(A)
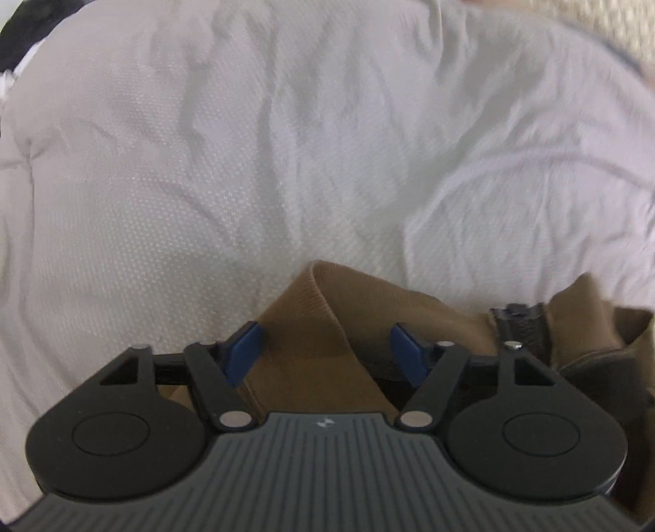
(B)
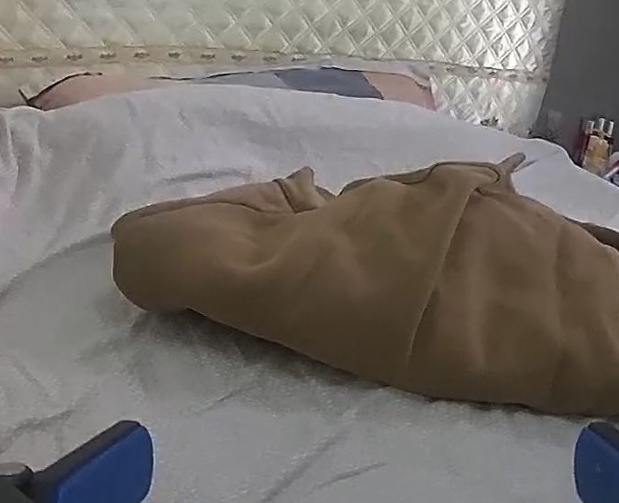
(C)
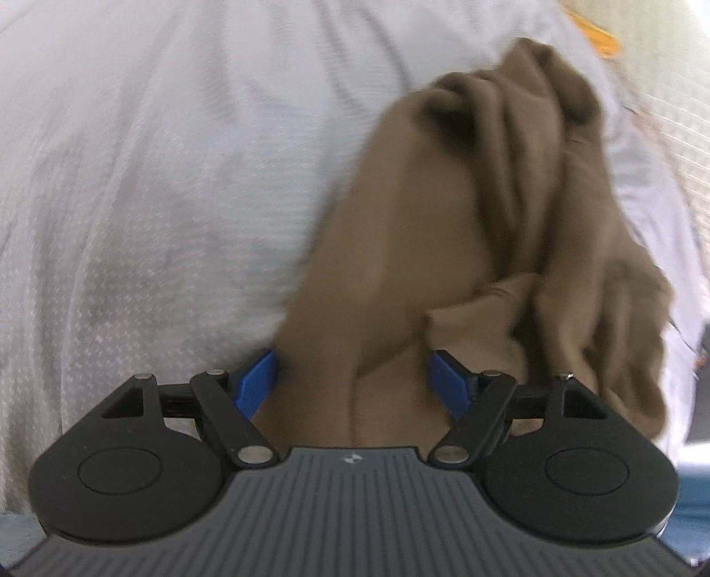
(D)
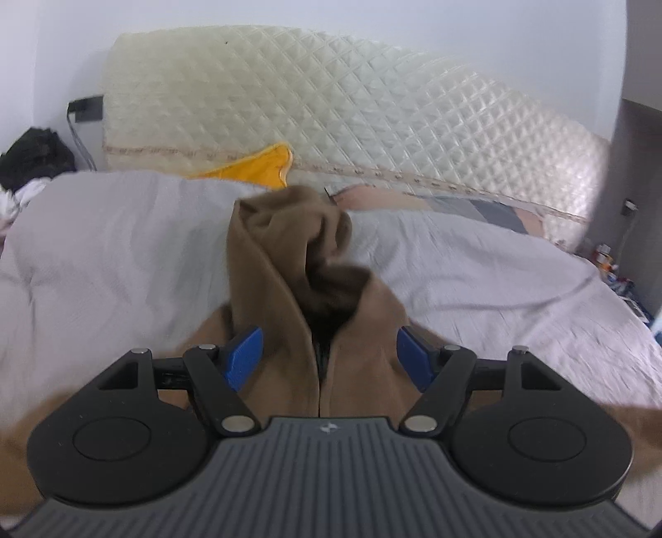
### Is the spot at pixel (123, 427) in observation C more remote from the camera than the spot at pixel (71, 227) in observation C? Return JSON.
{"result": false}

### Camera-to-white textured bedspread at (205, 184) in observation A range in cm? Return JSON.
{"result_cm": 29.2}

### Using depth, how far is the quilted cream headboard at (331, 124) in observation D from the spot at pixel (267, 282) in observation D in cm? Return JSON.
{"result_cm": 54.8}

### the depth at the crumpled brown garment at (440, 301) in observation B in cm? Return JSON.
{"result_cm": 54.8}

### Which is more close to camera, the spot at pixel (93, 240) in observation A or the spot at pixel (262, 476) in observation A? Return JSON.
{"result": "spot at pixel (262, 476) in observation A"}

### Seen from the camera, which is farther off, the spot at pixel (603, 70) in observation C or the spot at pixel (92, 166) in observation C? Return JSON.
{"result": "spot at pixel (603, 70) in observation C"}

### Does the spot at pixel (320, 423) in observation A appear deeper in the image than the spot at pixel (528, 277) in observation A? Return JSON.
{"result": false}

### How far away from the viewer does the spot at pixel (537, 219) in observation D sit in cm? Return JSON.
{"result_cm": 89.0}

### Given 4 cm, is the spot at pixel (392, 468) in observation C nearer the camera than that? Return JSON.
{"result": false}

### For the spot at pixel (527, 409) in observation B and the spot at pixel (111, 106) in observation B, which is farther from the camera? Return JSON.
{"result": "spot at pixel (111, 106) in observation B"}

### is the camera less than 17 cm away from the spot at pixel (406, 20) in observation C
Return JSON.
{"result": false}

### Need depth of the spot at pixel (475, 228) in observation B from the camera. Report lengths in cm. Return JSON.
{"result_cm": 59.8}

